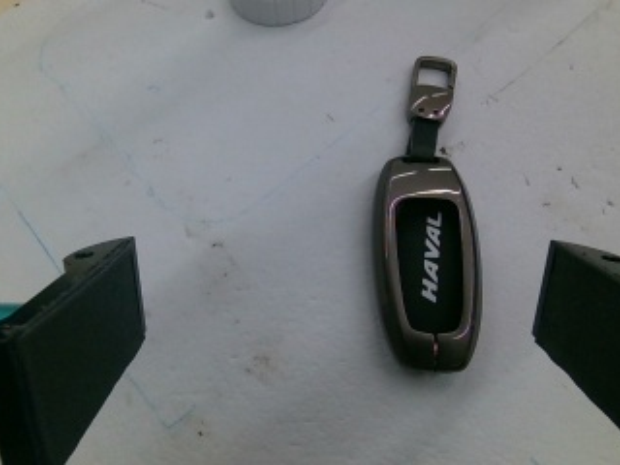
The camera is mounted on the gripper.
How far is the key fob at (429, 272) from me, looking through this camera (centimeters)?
16.2

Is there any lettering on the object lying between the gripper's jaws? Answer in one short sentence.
Yes, it has the word HAVAL on it.

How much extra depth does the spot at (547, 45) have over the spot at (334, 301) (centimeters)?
5.2

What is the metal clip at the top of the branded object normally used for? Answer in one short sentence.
It is used to attach the object to something such as a key ring or a bag.

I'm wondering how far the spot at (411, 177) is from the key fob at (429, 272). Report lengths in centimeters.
4.1

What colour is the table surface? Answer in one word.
White

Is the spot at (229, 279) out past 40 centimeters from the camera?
no

